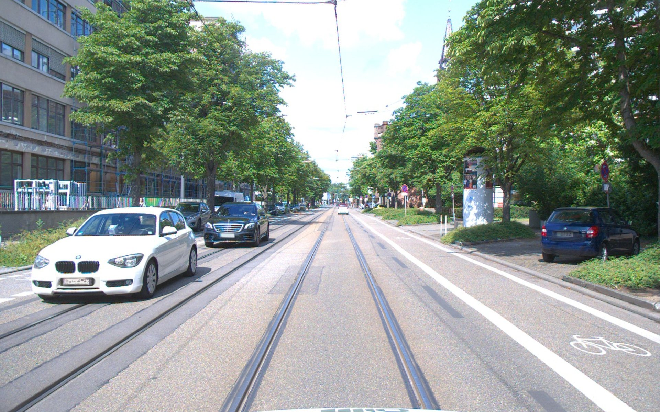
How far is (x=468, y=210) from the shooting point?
29.3 m

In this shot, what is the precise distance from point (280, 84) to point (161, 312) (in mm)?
30193

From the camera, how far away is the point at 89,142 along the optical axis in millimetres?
45169

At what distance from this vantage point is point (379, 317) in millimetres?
7535

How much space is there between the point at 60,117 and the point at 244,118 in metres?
19.0

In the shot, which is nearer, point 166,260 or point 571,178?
point 166,260

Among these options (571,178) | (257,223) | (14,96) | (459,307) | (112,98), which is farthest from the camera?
(14,96)

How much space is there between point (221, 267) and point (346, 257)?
4131mm

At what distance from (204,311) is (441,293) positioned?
13.9 ft

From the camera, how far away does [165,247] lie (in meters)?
9.52

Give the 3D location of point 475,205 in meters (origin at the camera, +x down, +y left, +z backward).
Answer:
(0.13, -7.31, -29.02)

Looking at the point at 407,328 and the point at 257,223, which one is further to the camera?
the point at 257,223

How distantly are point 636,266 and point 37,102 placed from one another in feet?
137

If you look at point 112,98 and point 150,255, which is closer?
point 150,255

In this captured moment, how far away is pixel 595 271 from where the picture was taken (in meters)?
11.1

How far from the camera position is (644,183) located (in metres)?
20.6

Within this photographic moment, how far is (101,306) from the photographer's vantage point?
824cm

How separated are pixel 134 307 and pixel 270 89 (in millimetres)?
27990

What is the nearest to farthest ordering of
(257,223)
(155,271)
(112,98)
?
(155,271) < (257,223) < (112,98)

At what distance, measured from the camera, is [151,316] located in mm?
7353

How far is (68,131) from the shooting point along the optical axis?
44878mm

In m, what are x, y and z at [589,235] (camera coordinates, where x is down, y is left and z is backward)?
(0.80, -6.40, -14.01)

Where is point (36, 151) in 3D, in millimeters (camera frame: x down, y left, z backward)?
(-3496, 21548, -40004)
